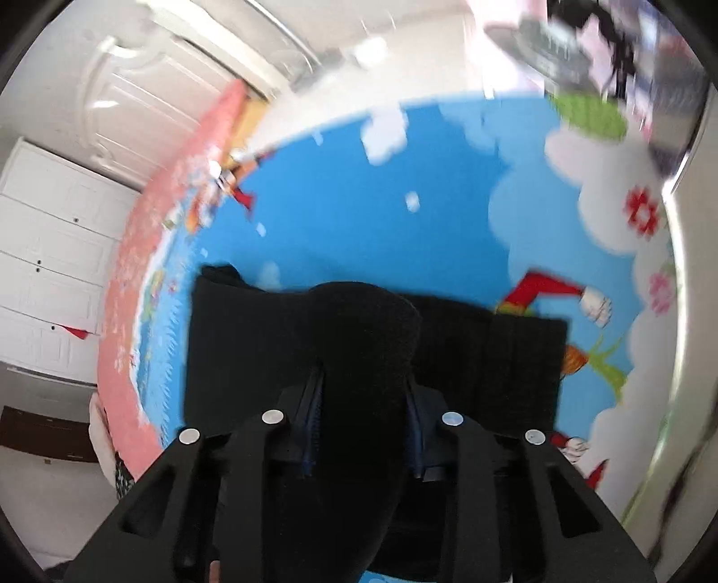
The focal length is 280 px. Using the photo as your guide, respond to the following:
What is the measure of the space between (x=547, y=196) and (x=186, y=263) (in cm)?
59.4

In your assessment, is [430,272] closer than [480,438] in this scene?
No

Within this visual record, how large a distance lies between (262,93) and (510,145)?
2.500ft

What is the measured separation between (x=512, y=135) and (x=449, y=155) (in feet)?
0.21

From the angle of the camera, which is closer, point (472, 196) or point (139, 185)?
point (472, 196)

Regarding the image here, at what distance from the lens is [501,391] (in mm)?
137

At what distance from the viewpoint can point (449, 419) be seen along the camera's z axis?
7.4cm

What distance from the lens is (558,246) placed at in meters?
0.15

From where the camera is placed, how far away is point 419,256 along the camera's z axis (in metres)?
0.21

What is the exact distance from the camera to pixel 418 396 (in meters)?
0.09

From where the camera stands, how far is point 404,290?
21.5 cm

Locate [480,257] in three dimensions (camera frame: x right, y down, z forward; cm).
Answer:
(8.8, -2.9, 18.7)

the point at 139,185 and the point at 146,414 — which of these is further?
the point at 139,185

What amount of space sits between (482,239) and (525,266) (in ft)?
0.13

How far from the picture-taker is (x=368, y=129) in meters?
0.28

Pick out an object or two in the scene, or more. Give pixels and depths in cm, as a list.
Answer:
- bright blue cartoon-print play mat [359,215]: 25.6 cm

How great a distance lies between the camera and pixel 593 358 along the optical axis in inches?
5.04

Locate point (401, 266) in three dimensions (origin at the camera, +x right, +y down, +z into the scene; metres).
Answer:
(0.034, -0.025, 0.221)
